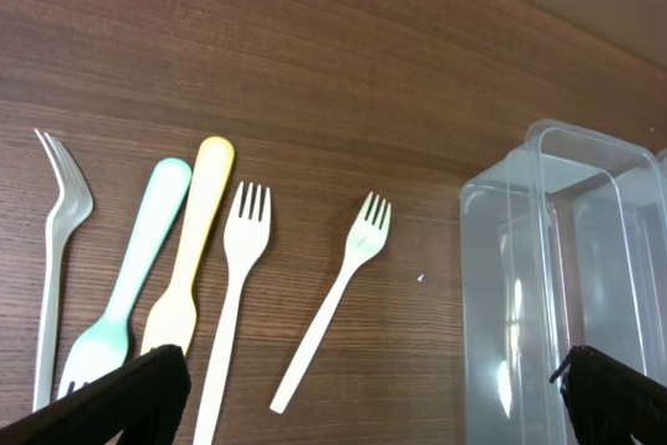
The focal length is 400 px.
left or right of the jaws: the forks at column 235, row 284 Left.
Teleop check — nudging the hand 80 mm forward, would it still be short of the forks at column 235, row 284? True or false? True.
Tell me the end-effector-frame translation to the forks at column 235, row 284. Left by 89 mm, down by 72 mm and forward by 136 mm.
